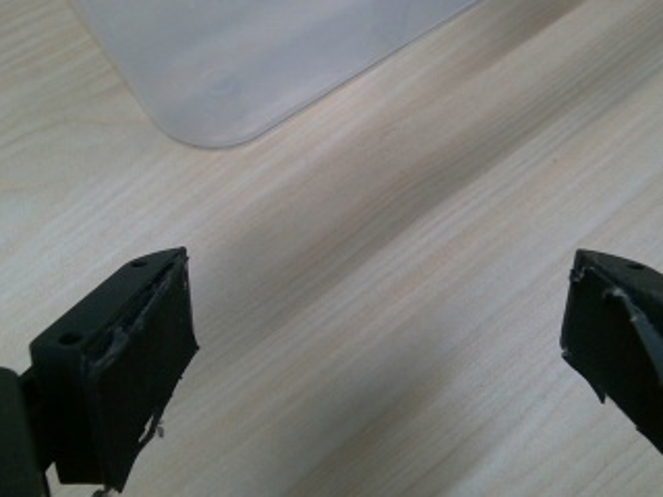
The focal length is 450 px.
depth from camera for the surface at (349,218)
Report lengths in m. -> 0.158 m.
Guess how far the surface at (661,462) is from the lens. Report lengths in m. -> 0.136 m.
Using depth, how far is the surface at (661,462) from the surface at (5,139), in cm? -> 24.8 cm.
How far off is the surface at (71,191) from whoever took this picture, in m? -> 0.160 m.
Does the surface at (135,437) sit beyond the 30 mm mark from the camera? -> Yes.
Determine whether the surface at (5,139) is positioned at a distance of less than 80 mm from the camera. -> No.
